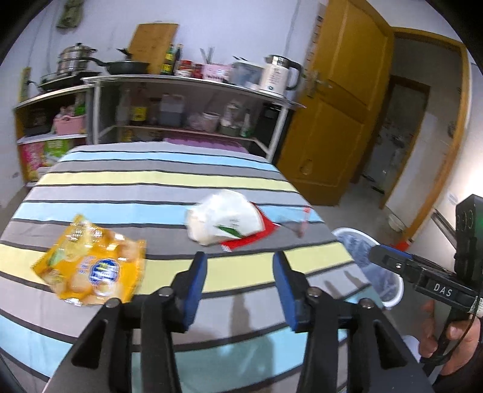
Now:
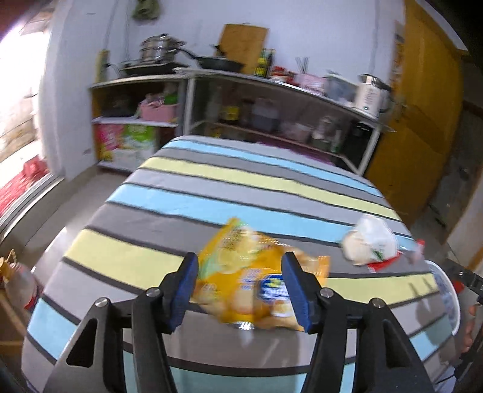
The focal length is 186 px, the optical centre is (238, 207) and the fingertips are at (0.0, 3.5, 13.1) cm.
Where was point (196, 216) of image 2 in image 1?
[62, 219]
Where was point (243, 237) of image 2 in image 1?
[84, 230]
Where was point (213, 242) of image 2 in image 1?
[63, 237]
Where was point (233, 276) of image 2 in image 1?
[74, 263]
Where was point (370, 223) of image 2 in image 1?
[219, 198]
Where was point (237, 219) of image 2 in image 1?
[80, 216]
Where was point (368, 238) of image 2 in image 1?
[209, 215]
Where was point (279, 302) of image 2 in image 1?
[103, 283]
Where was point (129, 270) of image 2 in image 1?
[20, 268]
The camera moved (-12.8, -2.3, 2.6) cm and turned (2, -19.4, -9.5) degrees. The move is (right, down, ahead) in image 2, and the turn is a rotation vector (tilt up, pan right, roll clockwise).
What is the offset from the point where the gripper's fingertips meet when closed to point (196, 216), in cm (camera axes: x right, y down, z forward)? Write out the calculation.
Same point in image 1: (62, 219)
Lens distortion: too large to triangulate
Depth by eye ≈ 21.9 cm
Right of the camera ≈ -5.1 cm
Down from the camera ≈ 1.1 cm
From the fingertips = (right, down, depth) − fingertips = (-5.1, 1.1, 21.9) − (0.0, 3.5, 13.1) = (-5.1, -2.4, 8.8) cm
Between the fingers? no
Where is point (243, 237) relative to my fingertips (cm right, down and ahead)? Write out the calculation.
Same point in image 1: (84, 230)
Lens distortion: too large to triangulate
Depth by eye ≈ 18.9 cm
Right of the camera = (x − centre x) × depth / focal length = (243 − 238) × 18.9 / 186 = 0.5 cm
Down from the camera = (y − centre y) × depth / focal length = (237 − 207) × 18.9 / 186 = 3.0 cm
From the fingertips = (right, down, depth) − fingertips = (0.5, 3.0, 18.9) − (0.0, 3.5, 13.1) = (0.5, -0.5, 5.8) cm
Between the fingers? no
